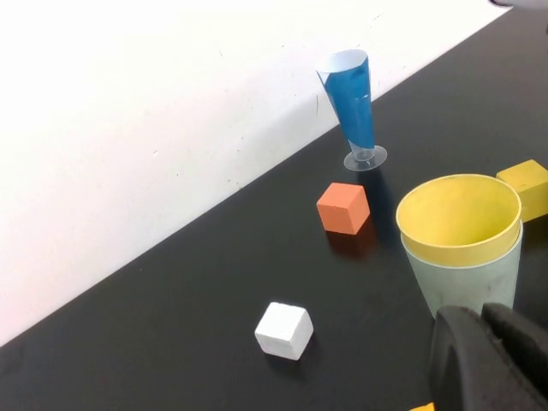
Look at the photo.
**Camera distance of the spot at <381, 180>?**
0.573 m.

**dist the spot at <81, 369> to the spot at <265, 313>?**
0.189 m.

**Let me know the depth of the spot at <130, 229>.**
0.590 m.

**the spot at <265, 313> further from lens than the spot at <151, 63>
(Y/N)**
N.

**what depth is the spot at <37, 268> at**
0.548 m.

